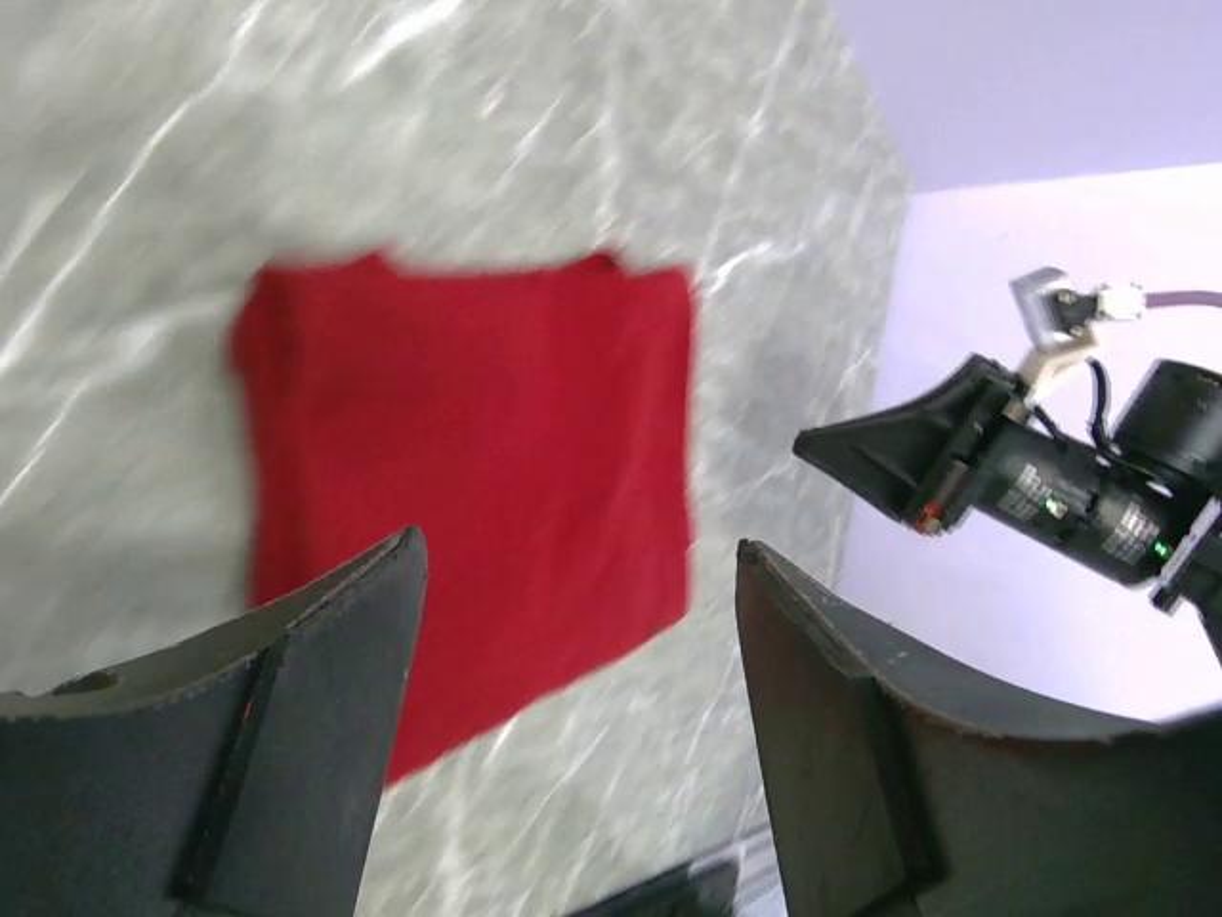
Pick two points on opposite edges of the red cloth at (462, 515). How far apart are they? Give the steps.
Physical size ≈ 20.3 cm
Endpoints: (462, 276), (462, 742)
Apparent size = 742 − 276 = 466 px
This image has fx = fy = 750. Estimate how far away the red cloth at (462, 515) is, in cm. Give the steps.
Depth = focal length × physical size ÷ apparent size = 750 × 20.3 ÷ 466 = 32.7 cm
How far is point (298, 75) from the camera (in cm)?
26.7
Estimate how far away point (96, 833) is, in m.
0.059
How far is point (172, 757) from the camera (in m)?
0.065
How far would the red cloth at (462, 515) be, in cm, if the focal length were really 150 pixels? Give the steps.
Depth = focal length × physical size ÷ apparent size = 150 × 20.3 ÷ 466 = 6.5 cm
